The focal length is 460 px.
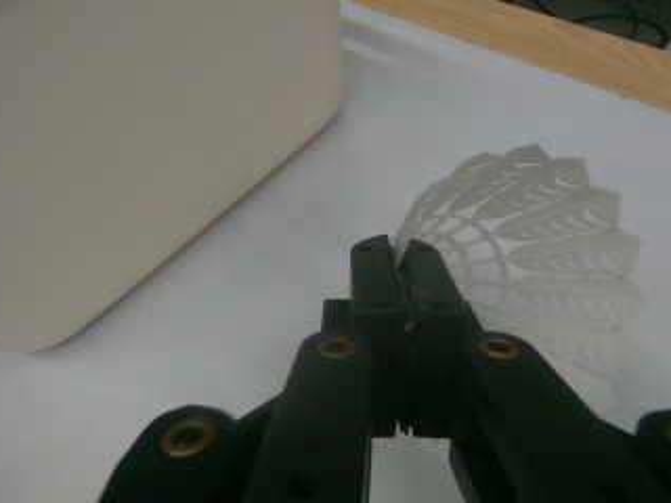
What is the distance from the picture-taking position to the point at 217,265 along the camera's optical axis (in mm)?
247

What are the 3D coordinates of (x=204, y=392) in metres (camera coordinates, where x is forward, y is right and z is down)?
(0.208, -0.059, 0.064)

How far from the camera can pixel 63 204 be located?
176 mm

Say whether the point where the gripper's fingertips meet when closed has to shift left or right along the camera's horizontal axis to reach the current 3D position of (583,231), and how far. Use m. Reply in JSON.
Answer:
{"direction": "right", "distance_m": 0.069}

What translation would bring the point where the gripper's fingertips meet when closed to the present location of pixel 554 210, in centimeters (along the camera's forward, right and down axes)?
(3.4, 6.0, -2.0)

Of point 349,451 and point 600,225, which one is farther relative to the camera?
point 600,225

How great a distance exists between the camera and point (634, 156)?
0.856 feet

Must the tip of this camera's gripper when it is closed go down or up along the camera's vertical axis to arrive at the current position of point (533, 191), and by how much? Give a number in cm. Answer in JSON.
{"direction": "up", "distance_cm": 2.6}

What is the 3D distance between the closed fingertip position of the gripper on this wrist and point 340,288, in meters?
0.120

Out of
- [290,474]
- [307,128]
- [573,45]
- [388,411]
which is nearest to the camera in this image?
[290,474]

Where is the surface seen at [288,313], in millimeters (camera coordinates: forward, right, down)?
(227, -23, 31)

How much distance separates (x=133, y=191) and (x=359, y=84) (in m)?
0.185

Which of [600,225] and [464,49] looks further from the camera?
[464,49]

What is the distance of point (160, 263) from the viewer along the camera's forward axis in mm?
239

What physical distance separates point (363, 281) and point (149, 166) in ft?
0.462

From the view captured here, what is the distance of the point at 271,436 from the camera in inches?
2.23

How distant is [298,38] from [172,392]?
178mm

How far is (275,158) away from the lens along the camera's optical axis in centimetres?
26.2

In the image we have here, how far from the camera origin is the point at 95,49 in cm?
15.1

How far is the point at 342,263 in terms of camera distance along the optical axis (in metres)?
0.240

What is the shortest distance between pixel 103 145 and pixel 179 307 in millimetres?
92

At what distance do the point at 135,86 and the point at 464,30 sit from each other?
304mm

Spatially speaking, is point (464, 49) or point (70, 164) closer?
point (70, 164)

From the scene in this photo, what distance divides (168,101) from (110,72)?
0.091 feet

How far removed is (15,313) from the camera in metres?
0.192

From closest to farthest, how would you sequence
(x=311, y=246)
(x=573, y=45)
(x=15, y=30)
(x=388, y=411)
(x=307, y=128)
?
(x=388, y=411) → (x=15, y=30) → (x=311, y=246) → (x=307, y=128) → (x=573, y=45)

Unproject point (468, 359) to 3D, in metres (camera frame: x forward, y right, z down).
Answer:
(0.070, 0.021, 0.017)
